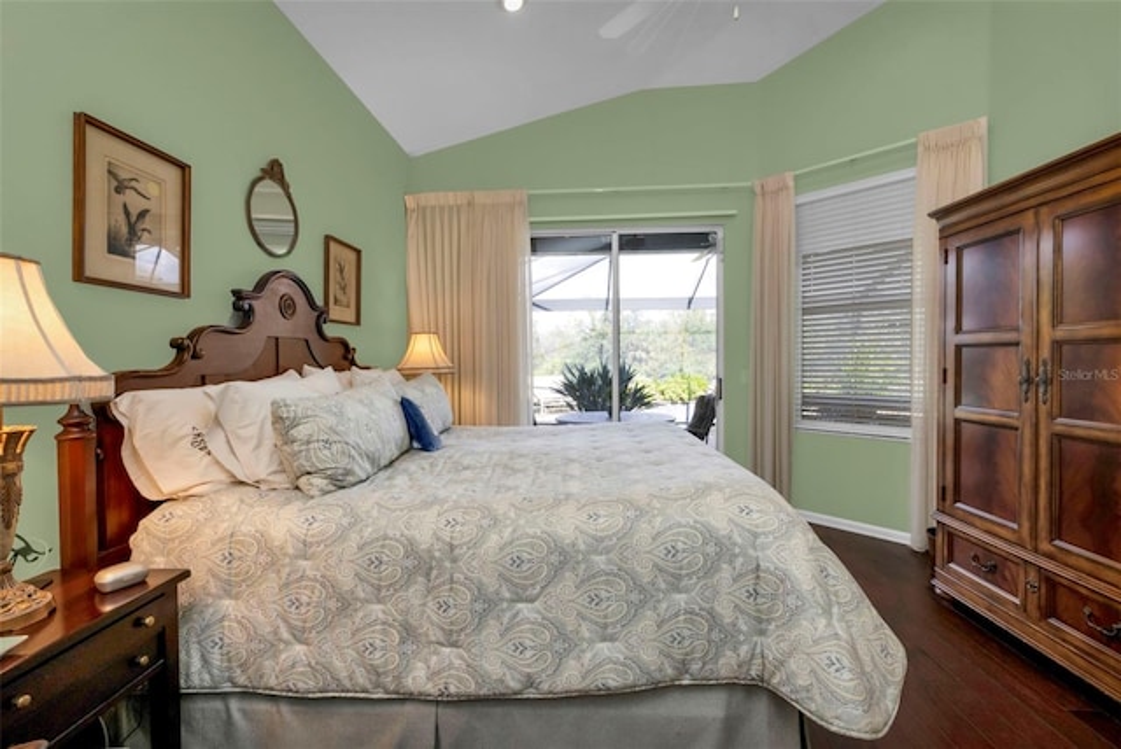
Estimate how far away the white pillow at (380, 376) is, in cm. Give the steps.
Edges: (349, 378), (404, 378)
True span ≈ 28.7 cm
Span in pixels = 404 − 349 = 55 px
Focal length ≈ 510 px
Distance from the camera = focal length × true span ÷ span in pixels = 510 × 28.7 ÷ 55 = 266.1 cm
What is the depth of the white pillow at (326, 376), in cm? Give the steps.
Edges: (302, 377), (348, 380)
True span ≈ 22.4 cm
Span in pixels = √((348 − 302)² + (380 − 377)²) = 46 px
Distance from the camera = focal length × true span ÷ span in pixels = 510 × 22.4 ÷ 46 = 248.3 cm
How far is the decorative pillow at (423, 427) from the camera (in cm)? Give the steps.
Edges: (410, 398), (426, 452)
True span ≈ 25.7 cm
Span in pixels = √((426 − 410)² + (452 − 398)²) = 56 px
Distance from the camera = focal length × true span ÷ span in pixels = 510 × 25.7 ÷ 56 = 234.1 cm
